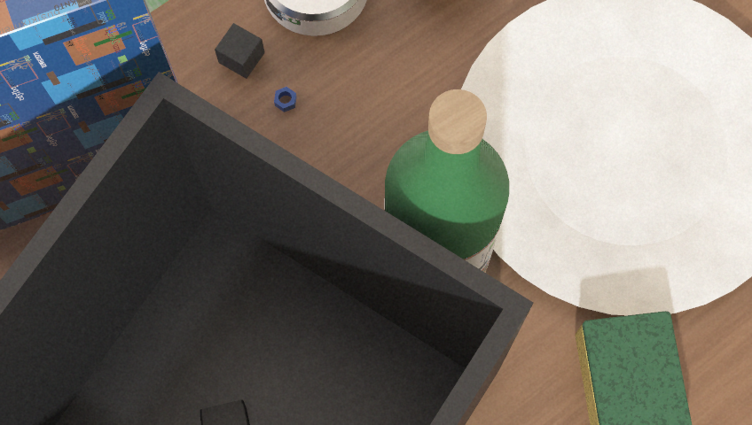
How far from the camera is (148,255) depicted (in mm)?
870

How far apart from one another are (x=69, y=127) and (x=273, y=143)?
0.174 meters

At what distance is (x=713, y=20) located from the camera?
97.4 centimetres

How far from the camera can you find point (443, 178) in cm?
69.3

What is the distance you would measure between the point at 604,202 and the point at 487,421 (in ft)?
0.622

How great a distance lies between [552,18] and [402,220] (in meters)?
0.308

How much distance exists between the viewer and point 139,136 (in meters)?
0.735

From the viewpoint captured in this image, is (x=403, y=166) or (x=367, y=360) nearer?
(x=403, y=166)

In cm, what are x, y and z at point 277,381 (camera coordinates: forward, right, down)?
(90.2, -7.2, 12.3)

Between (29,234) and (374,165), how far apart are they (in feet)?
0.876

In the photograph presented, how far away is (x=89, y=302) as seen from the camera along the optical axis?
32.09 inches

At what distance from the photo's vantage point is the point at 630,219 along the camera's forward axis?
3.072 ft

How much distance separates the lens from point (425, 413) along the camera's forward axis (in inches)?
35.23

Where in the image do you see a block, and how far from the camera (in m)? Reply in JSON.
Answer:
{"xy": [239, 50], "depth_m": 0.955}

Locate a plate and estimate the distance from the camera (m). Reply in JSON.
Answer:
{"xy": [622, 150], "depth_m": 0.953}

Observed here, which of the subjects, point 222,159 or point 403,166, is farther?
point 222,159

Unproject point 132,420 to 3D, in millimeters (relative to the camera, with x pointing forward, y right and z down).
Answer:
(895, -176, 150)

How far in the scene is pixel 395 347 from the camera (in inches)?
35.80
